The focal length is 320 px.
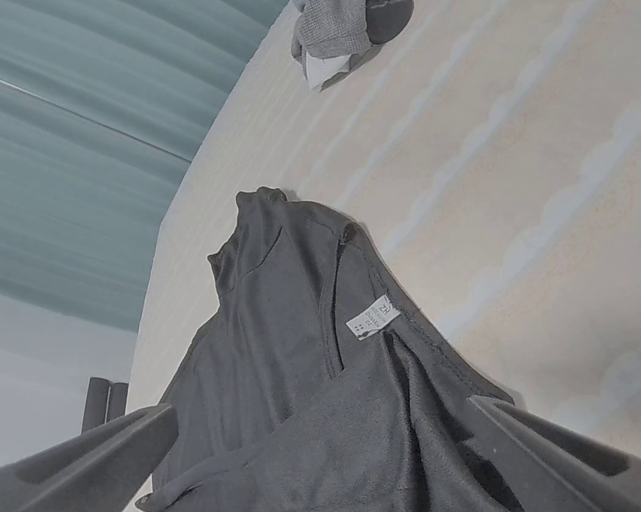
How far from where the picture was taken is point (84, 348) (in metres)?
2.004

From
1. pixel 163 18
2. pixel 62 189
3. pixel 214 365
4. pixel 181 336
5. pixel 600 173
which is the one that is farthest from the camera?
pixel 62 189

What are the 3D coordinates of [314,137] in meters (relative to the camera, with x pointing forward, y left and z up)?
(0.375, 0.007, 0.146)

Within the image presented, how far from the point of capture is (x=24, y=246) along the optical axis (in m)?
1.549

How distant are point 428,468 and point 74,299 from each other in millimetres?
2626

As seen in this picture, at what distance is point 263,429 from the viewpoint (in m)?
0.257

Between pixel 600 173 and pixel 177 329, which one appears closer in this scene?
pixel 600 173

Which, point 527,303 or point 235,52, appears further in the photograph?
point 235,52

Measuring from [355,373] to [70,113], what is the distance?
5.847 feet

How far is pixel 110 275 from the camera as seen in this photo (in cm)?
193.0

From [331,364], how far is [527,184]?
172mm

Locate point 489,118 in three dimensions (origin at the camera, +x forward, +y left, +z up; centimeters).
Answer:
(18.1, -11.0, 8.8)

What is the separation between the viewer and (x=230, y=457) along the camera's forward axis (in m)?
0.274

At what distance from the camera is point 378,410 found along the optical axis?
0.541 feet

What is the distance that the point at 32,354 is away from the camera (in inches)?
67.47

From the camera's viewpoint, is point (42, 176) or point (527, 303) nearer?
point (527, 303)

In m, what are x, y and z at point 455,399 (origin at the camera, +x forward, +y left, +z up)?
(0.142, -0.067, -0.071)

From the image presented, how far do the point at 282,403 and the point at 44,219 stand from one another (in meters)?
2.070

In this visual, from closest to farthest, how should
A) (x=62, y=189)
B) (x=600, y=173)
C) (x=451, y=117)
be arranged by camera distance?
1. (x=600, y=173)
2. (x=451, y=117)
3. (x=62, y=189)

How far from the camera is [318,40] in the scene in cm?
31.3

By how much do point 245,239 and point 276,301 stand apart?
0.148 m

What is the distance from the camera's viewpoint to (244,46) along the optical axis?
1265 mm

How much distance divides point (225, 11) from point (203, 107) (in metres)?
0.466
